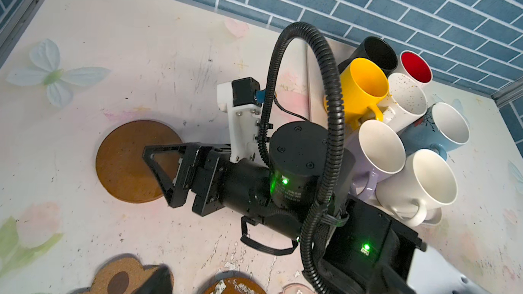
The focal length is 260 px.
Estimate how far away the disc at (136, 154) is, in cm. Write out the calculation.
Actual size ≈ 11.1 cm
Edge pixels: (120, 199), (149, 120)
Size in the image = √((149 − 120)² + (199 − 120)²) = 84 px
Depth = focal length × actual size ÷ size in the image = 260 × 11.1 ÷ 84 = 34.4 cm
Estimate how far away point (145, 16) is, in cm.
47.1
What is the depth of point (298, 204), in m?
0.198
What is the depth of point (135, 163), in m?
0.352
